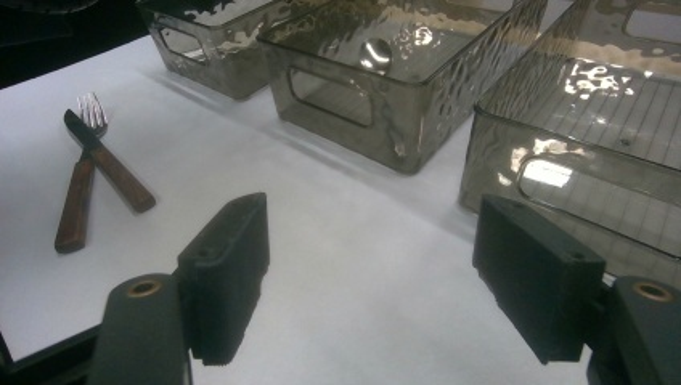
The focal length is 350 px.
distance the spot at x=545, y=329 and the spot at x=527, y=24
(Unit: inches) Answer in a sentence.
It's about 13.4 inches.
The spot at x=545, y=329 vs the spot at x=668, y=116: is the first one farther from the camera?
No
How far away from the viewer does the spot at x=37, y=247 sit in inches? Tell me briefly.
9.7 inches, roughly.
At what distance from the camera does the spot at x=527, y=24 appear in inches? Answer in a sentence.
That's 12.7 inches.
The spot at x=400, y=140 — depth in inches? Tell me briefly.
Maybe 9.6 inches.
Let me know the depth of the spot at x=567, y=182. (Unit: inches) Answer in a sentence.
That's 9.3 inches.
the depth at the spot at x=262, y=116 in inches? Answer in a sentence.
I'd say 13.3 inches.
